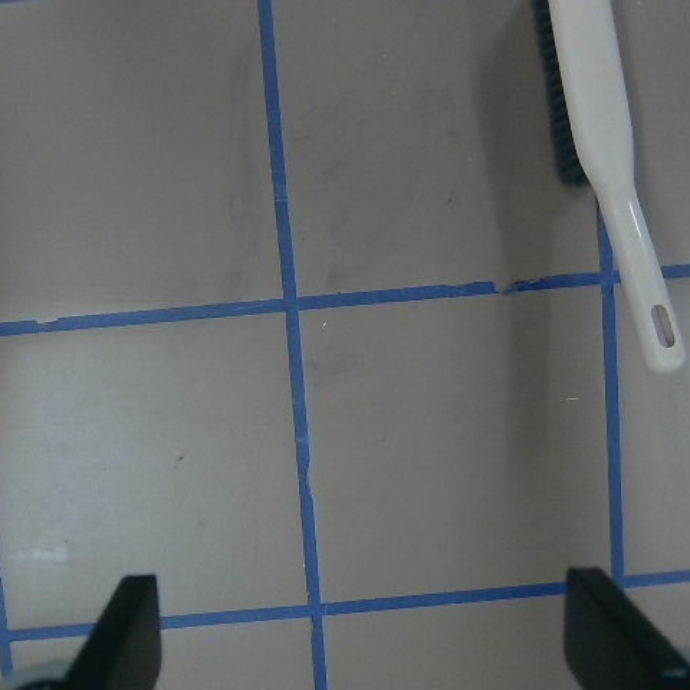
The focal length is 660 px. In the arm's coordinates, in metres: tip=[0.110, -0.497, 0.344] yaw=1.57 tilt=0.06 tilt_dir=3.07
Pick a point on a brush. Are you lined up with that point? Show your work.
Brush: at (608, 130)
Where the gripper would land: (325, 408)
Error right in the picture ~ 0.191 m
Error up in the picture ~ 0.190 m
Picture right, in the arm's axes = (cos(yaw), sin(yaw)) = (cos(1.57), sin(1.57)) = (0.001, 1.000)
Picture up, in the arm's axes = (-sin(yaw), cos(yaw)) = (-1.000, 0.001)
Move = error right * picture right + error up * picture up = 0.191 * (0.001, 1.000) + 0.190 * (-1.000, 0.001) = (-0.190, 0.191) m
New position = tip + move = (0.110, -0.497) + (-0.190, 0.191) = (-0.080, -0.306) m
Distance to move = sqrt((-0.190)**2 + 0.191**2) = 0.269 m
Lined up (within 0.02 m)? 0.269 >= 0.02, so no
